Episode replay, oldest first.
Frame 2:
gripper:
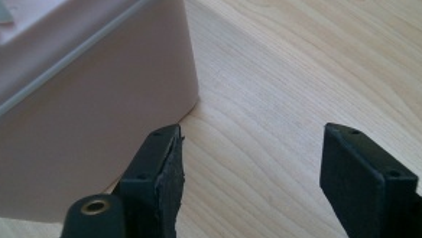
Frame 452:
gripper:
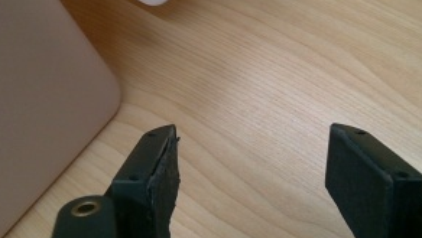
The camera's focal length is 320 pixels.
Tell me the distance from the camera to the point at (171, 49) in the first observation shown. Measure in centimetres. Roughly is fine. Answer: 17 cm
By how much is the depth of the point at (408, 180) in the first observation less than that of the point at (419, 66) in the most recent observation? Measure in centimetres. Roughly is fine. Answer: 13 cm
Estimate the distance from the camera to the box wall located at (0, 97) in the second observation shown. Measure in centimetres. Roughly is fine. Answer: 14 cm
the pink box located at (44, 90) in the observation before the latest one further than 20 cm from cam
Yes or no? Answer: no
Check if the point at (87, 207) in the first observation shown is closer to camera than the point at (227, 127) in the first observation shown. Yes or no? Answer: yes
